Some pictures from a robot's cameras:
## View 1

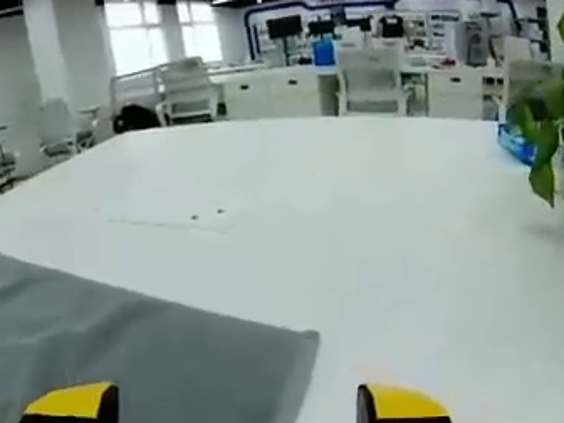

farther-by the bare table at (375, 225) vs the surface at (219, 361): 5.9 inches
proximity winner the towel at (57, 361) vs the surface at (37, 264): the towel at (57, 361)
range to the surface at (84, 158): 35.2 inches
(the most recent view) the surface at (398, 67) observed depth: 91.4 inches
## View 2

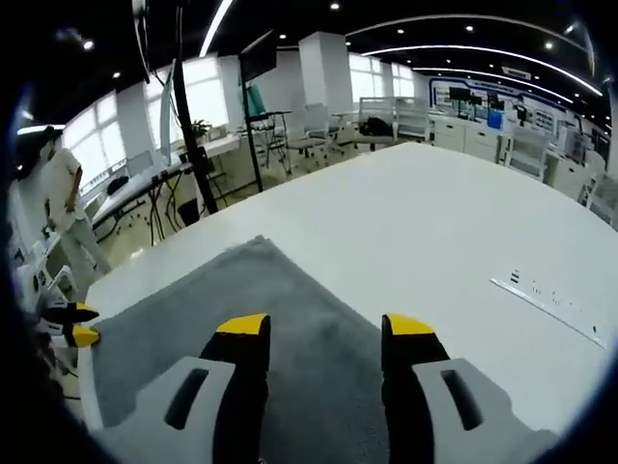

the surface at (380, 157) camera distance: 23.3 inches
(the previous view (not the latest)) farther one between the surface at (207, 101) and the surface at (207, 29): the surface at (207, 29)
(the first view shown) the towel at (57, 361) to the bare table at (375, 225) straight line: 13.1 inches
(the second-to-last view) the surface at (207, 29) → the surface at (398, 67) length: 202.7 inches
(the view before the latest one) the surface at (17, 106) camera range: 149.2 inches
